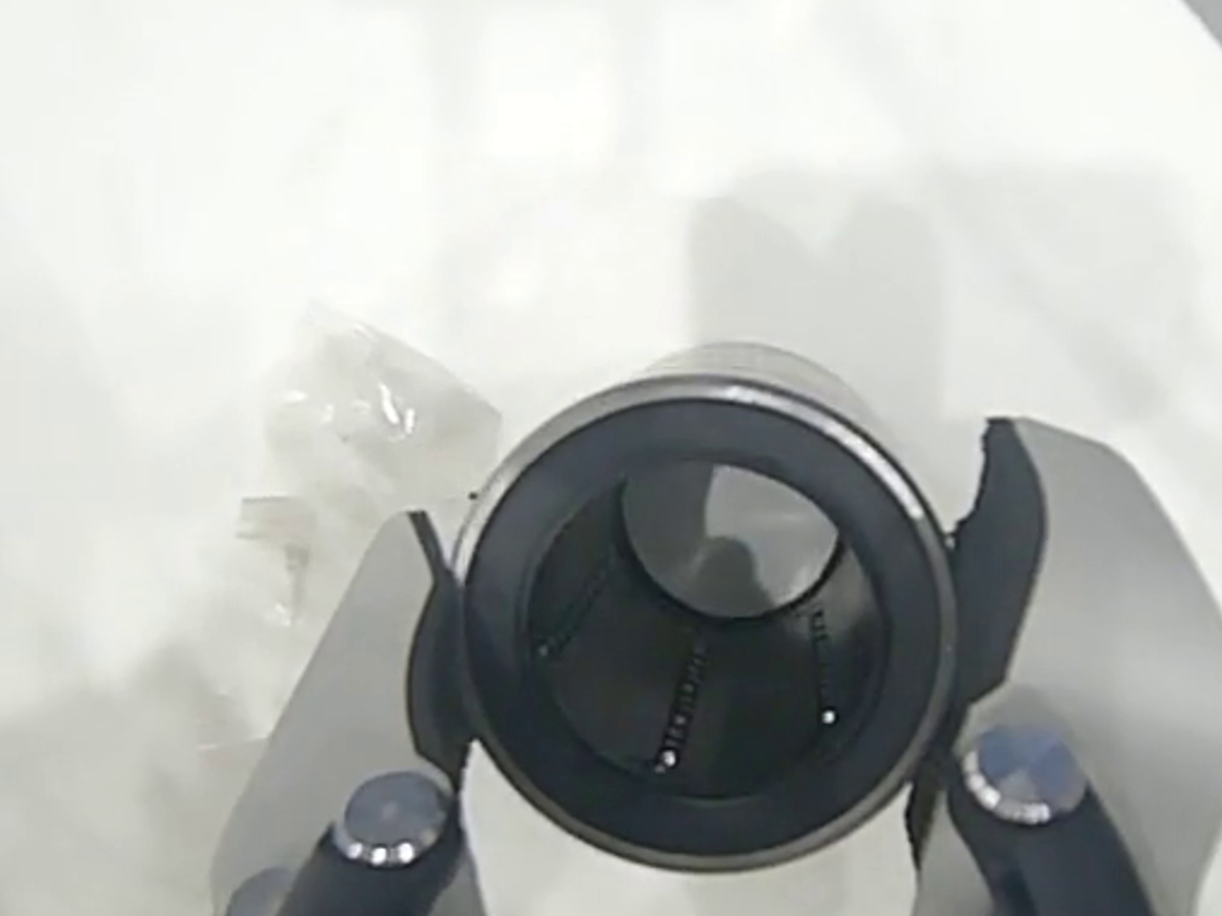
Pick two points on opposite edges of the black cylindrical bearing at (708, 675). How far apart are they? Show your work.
Physical span ≈ 5.0 cm
Edge pixels: (708, 370), (708, 871)
Apparent span = 871 - 370 = 501 px
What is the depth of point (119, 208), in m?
0.176
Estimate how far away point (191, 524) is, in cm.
18.6
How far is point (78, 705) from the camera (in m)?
0.195
